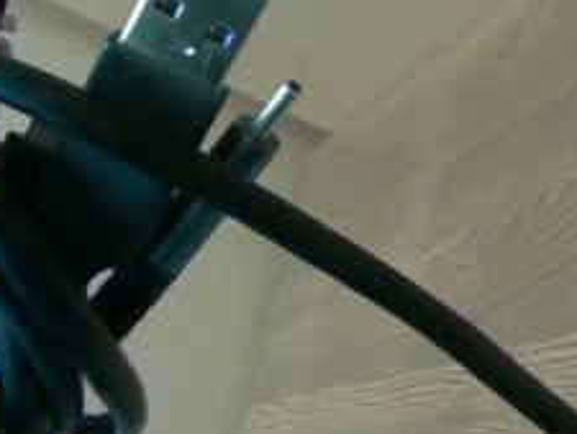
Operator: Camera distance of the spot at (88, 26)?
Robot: 112.3 centimetres.
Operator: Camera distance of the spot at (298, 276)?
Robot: 106.6 centimetres.
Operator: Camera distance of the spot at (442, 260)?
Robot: 72.9 centimetres.
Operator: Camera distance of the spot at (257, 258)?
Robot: 113.7 centimetres.
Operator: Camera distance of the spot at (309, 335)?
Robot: 96.4 centimetres.
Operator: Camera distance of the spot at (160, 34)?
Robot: 11.1 centimetres.
